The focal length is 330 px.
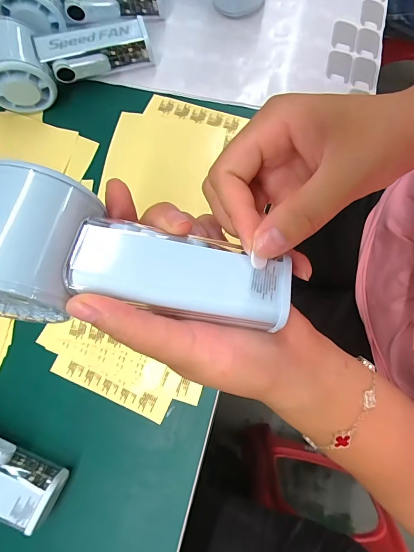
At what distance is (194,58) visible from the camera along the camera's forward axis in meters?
0.33

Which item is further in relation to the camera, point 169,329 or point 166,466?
point 166,466

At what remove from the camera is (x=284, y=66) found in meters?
0.31

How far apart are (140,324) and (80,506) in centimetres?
22.0

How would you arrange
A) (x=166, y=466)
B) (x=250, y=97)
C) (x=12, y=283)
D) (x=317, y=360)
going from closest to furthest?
(x=12, y=283) < (x=317, y=360) < (x=166, y=466) < (x=250, y=97)

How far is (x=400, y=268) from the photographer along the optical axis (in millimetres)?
313

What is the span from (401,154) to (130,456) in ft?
0.95

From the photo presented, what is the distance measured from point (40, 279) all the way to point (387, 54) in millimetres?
840

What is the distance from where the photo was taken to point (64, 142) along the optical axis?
1.104ft

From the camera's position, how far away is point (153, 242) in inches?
6.27

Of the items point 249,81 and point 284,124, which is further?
point 249,81

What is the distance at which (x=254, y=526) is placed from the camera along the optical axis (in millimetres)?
429

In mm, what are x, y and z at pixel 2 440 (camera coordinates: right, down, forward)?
(-154, 125, 280)

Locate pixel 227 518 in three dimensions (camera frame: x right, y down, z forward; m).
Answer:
(0.029, 0.303, 0.430)

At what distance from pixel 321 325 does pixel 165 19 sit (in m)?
0.39

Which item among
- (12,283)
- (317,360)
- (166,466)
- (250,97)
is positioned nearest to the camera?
(12,283)

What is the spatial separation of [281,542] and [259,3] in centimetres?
62.4

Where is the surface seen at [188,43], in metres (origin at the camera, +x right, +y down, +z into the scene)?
(-0.017, -0.240, 0.330)

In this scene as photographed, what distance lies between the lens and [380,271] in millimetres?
337

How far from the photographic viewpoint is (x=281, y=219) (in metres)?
0.14

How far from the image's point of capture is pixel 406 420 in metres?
0.20

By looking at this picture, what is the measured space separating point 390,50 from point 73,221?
80.7 cm

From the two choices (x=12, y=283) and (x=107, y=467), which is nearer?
(x=12, y=283)
